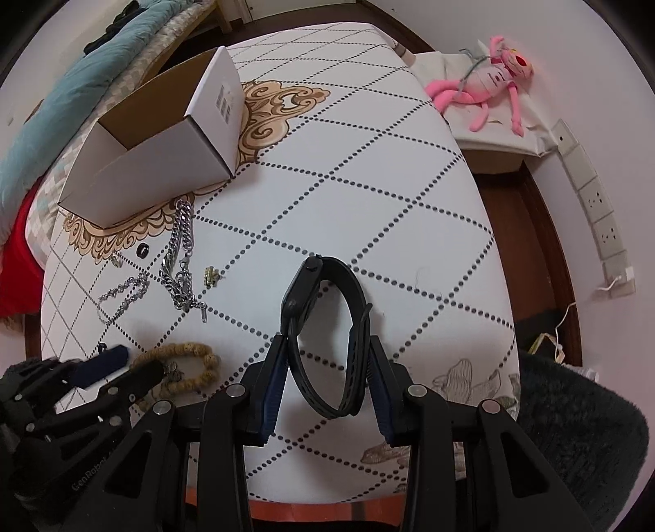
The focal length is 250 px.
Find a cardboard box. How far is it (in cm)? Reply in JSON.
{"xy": [169, 141], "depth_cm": 12.1}
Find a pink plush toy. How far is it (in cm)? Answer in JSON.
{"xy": [455, 91], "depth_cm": 45.5}
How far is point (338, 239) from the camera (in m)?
0.155
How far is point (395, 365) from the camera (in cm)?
9.1
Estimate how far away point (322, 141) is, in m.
0.175
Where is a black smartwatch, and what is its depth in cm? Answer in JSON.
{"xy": [301, 296], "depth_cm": 12.1}
